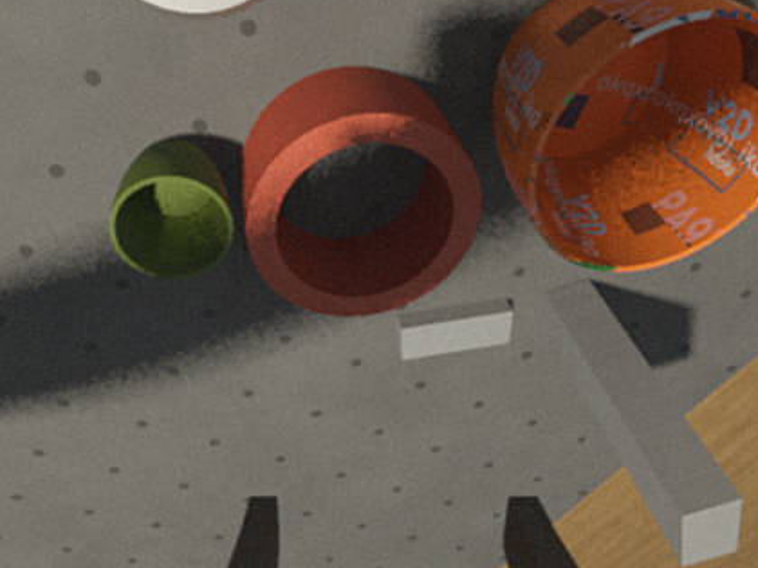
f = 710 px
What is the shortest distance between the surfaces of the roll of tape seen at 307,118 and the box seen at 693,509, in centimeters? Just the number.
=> 9.4
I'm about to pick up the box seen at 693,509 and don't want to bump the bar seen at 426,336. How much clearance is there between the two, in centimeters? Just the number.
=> 2.3
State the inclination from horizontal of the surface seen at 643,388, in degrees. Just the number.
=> 90
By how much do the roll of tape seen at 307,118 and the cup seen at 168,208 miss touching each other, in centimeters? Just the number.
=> 0.5
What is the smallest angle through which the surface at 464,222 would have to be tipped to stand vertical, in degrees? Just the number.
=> 90
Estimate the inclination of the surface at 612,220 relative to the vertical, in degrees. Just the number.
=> 5
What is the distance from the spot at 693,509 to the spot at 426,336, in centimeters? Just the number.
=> 15.5
